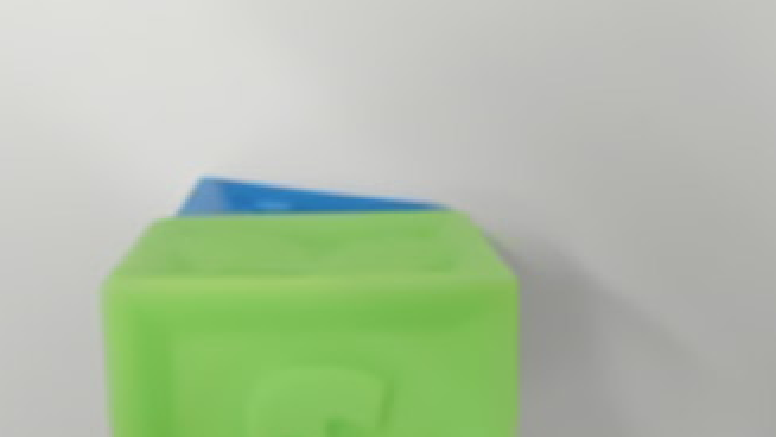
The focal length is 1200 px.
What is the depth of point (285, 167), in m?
0.253
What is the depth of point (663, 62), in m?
0.248
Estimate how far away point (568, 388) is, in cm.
26.8
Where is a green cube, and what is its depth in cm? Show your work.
Position in the image: (314, 369)
Opposite edges: (116, 433), (514, 430)
Apparent span = sqrt((514 - 116)^2 + (433 - 430)^2) = 398 px
Actual span ≈ 5.4 cm
Distance = focal length * actual span / apparent span = 1200 * 5.4 / 398 = 16.3 cm
